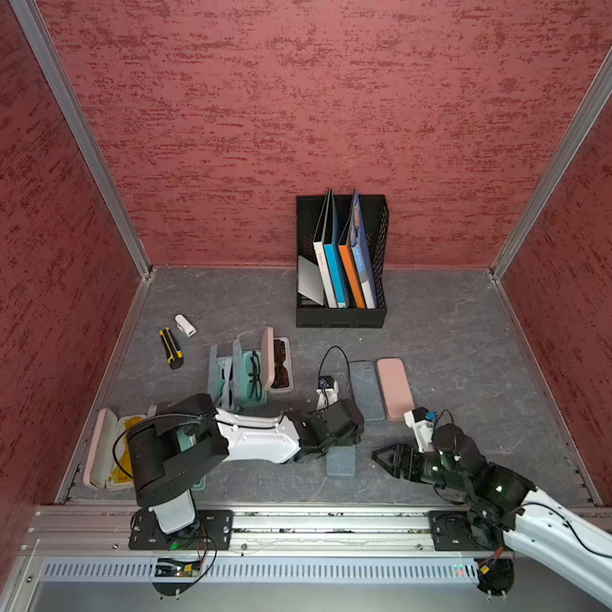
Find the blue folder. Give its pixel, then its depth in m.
(367, 281), 0.946 m
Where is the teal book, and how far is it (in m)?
(341, 284), 0.963 m
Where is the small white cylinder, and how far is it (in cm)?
(182, 324), 105.2 cm
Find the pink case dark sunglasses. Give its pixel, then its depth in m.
(276, 362), 0.992 m
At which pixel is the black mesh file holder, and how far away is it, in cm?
(307, 315), 104.1 cm
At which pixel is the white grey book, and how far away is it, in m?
(330, 297), 1.000 m
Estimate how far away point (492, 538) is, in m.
0.663
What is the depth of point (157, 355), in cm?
101.9
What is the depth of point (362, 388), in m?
0.927
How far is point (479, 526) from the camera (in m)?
0.658
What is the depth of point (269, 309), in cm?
112.8
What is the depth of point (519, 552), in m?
0.628
